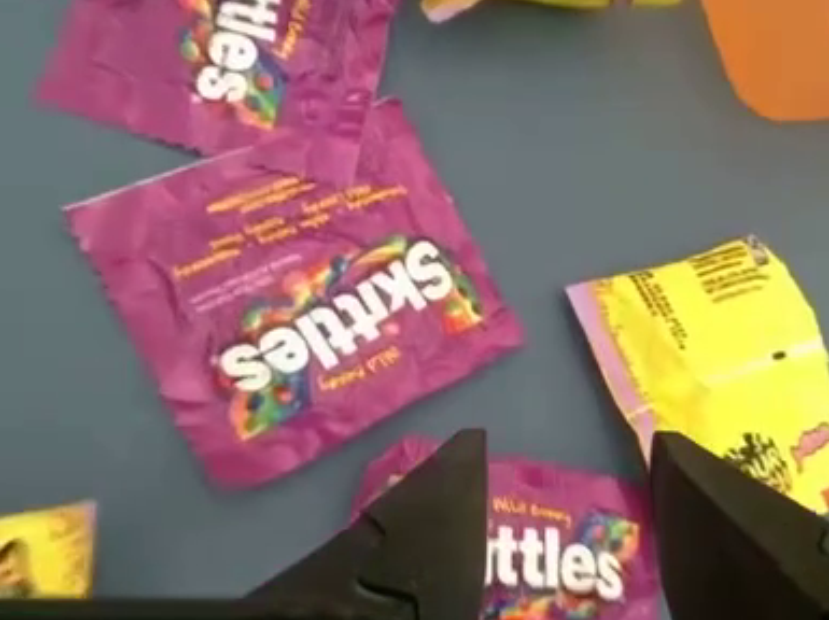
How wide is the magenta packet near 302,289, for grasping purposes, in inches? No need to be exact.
3 inches
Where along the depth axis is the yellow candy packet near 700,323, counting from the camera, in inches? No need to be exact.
8 inches
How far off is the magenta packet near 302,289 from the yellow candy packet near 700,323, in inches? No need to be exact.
4 inches
